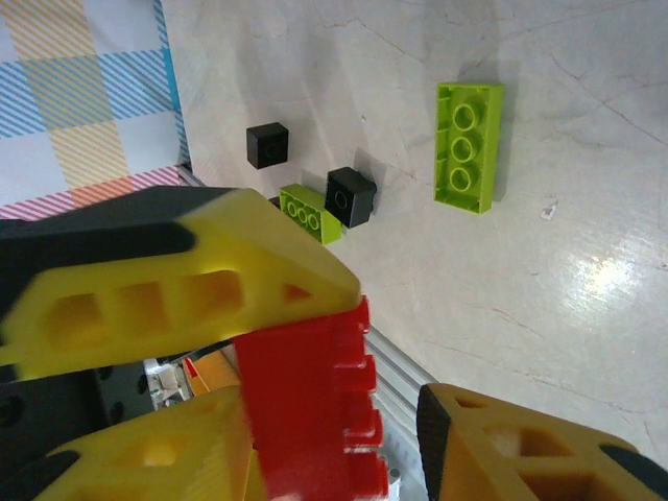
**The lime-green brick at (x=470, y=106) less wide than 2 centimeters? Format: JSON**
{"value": false}

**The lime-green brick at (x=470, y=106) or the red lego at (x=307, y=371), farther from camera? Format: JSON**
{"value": "lime-green brick"}

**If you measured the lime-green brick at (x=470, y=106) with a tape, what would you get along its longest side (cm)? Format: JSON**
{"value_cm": 6.2}

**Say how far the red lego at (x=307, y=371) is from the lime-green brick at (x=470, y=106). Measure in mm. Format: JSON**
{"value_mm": 167}

